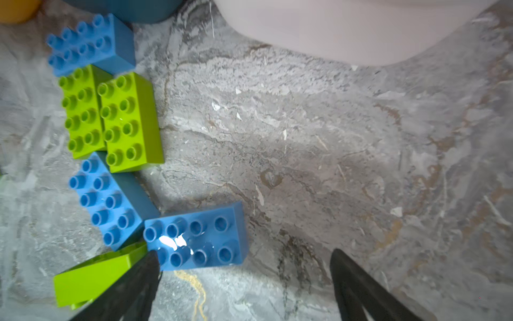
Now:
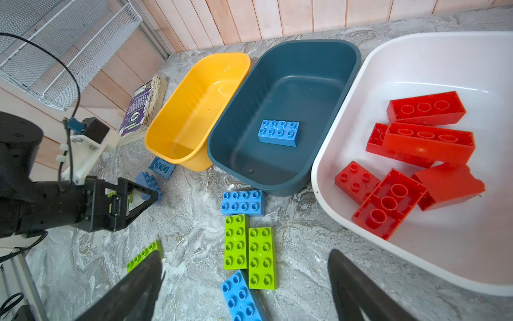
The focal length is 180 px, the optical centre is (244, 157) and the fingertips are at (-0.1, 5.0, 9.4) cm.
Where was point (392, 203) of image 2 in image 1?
out of view
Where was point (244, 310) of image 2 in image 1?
[104, 203]
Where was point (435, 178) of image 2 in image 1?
out of view
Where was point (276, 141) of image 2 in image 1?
out of view
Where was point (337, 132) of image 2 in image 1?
out of view
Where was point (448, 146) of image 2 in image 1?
out of view
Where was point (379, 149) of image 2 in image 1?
out of view
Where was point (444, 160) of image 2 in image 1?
out of view
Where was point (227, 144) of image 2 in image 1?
out of view
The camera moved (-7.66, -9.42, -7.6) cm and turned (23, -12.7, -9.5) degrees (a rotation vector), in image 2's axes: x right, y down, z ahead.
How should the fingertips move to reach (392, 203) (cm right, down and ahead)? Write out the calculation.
Match in image 1: out of view, so can't triangulate
Depth ≈ 17.6 cm
Right of the camera ≈ 14.6 cm
Down from the camera ≈ 4.3 cm
From the fingertips = (right, down, depth) - fingertips = (14.6, 4.3, 17.6) - (-0.1, 5.0, 9.4) = (14.7, -0.7, 8.2) cm
Between the fingers? no
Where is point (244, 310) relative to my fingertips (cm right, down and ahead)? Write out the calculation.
Match in image 1: (104, 203)
Lens distortion: small
With the camera's turn undone = (104, 203) rotated by (-23, 12.7, 9.5) degrees = (132, 256)
Disparity in x = 132 - 244 = -112 px
Pixels from centre = 132 - 244 = -112 px
Depth = (focal length * move right - pixels from centre * move ahead) / disparity = (180 * (-7.66) - (-112) * (-7.6)) / (-112) = (-1378.8 - 851.2) / (-112) = -2230 / (-112) = 19.9 cm
Right of the camera ≈ 0.1 cm
Down from the camera ≈ 16.0 cm
From the fingertips = (right, down, depth) - fingertips = (0.1, 16.0, 19.9) - (-0.1, 5.0, 9.4) = (0.2, 11.0, 10.5) cm
Between the fingers? no
